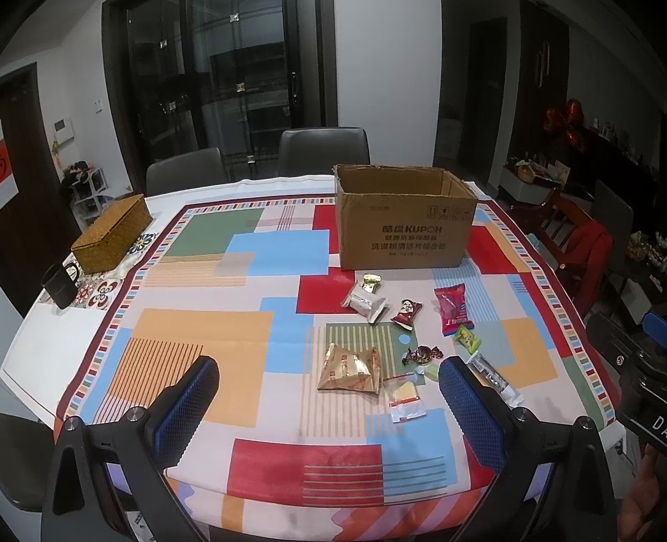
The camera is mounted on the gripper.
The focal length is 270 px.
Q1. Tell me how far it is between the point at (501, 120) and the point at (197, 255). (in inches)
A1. 118.2 inches

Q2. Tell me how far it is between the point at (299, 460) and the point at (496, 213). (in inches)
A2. 30.4 inches

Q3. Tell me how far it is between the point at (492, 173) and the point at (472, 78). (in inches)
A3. 55.8 inches

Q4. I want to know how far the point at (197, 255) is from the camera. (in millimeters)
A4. 541 millimeters

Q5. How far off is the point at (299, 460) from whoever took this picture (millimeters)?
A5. 245 millimeters

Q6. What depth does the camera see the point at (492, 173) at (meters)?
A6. 2.474 meters

